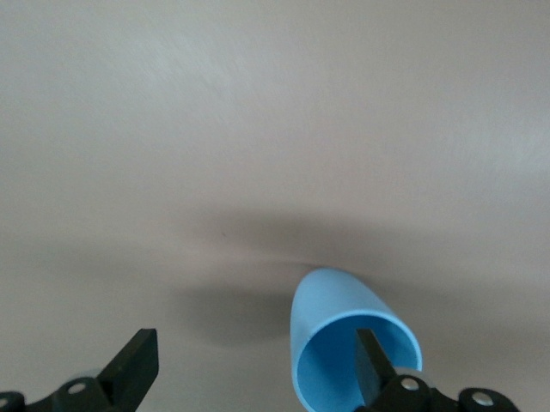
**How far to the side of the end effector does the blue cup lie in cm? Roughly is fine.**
Right 4 centimeters

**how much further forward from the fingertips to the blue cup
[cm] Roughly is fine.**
4 centimeters

